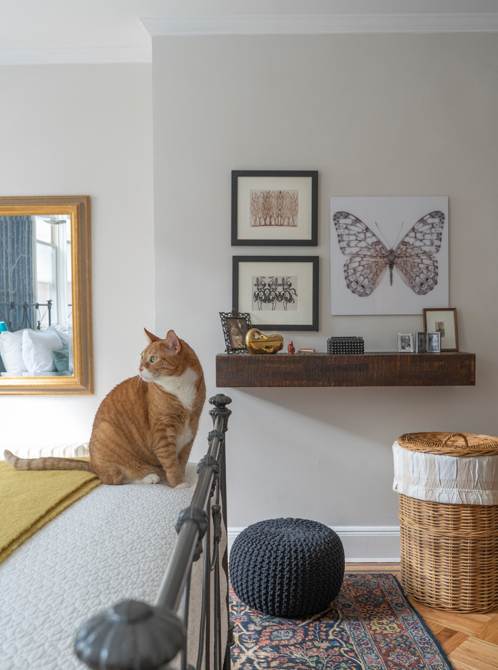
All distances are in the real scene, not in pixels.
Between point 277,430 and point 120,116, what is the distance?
1904 mm

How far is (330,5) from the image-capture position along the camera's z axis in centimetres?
252

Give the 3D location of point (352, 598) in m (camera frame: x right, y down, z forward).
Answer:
(0.45, 1.14, 2.33)

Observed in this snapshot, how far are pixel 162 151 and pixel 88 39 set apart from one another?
2.48 ft

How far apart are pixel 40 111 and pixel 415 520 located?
2.83 metres

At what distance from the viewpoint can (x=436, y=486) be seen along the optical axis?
7.29 ft

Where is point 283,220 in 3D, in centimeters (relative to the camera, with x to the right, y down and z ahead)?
(18, -58, 271)

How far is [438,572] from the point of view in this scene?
2254 mm

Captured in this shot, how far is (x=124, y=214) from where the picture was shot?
2979 millimetres

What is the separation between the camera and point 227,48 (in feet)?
8.87

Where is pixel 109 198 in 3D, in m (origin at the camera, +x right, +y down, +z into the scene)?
(-0.77, -0.75, 2.98)

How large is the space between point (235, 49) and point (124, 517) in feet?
7.82

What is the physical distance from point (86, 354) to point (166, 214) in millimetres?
906

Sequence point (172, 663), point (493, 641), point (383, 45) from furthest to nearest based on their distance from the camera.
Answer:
point (383, 45)
point (493, 641)
point (172, 663)

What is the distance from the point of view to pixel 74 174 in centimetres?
297

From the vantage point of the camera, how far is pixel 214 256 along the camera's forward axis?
8.95ft

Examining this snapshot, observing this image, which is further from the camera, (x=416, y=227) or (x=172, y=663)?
(x=416, y=227)

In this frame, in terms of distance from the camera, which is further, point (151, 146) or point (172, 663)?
point (151, 146)

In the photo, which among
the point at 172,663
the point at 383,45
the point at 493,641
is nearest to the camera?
the point at 172,663

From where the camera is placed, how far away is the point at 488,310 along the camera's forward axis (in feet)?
8.92

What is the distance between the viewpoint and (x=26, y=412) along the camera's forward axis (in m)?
3.01

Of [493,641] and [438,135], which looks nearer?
[493,641]

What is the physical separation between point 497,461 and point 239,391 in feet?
4.00
